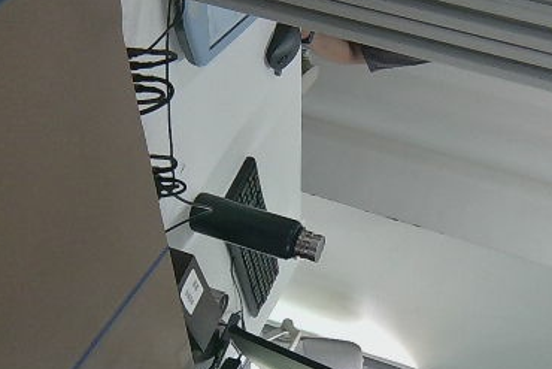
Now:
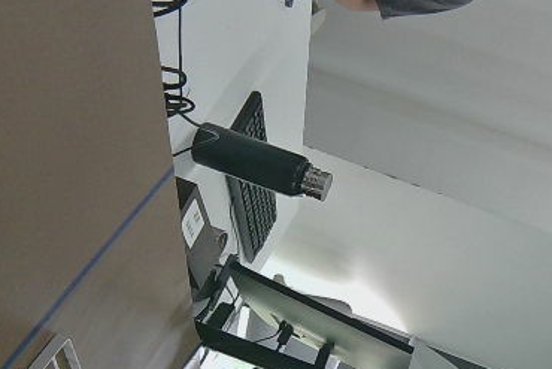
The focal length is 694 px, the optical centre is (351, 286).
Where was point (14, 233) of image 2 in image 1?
[15, 331]
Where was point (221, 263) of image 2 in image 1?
[224, 322]
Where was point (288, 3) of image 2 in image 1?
[277, 72]
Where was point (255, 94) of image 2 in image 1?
[250, 160]
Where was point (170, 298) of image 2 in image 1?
[172, 366]
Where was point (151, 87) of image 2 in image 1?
[141, 179]
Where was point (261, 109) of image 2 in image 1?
[256, 173]
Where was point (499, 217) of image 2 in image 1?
[500, 253]
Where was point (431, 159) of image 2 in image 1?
[431, 199]
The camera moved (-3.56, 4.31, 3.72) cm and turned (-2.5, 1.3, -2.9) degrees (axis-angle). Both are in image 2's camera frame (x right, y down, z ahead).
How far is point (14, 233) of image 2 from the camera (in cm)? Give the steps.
Same point in image 1: (15, 331)
Lens distortion: small
With the camera's turn undone = (15, 331) rotated by (2.5, -1.3, 2.9) degrees = (-5, 283)
Shift in y = 283 - 233 = 50 px
Pixels from centre = 283 - 286 = -3 px
Depth = (focal length · move down - pixels from centre · move ahead) / shift = (694 · 4.31 - (-3) · 3.72) / 50 = (2991.14 - (-11.16)) / 50 = 3002.3 / 50 = 60.0 cm
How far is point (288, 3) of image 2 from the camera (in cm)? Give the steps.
Same point in image 1: (277, 72)
Lens distortion: small
With the camera's turn undone = (277, 72) rotated by (2.5, -1.3, 2.9) degrees = (272, 34)
Shift in y = 34 - 3 = 31 px
Pixels from centre = 34 - 286 = -252 px
Depth = (focal length · move down - pixels from centre · move ahead) / shift = (694 · 4.31 - (-252) · 3.72) / 31 = (2991.14 - (-937.44)) / 31 = 3928.58 / 31 = 126.7 cm
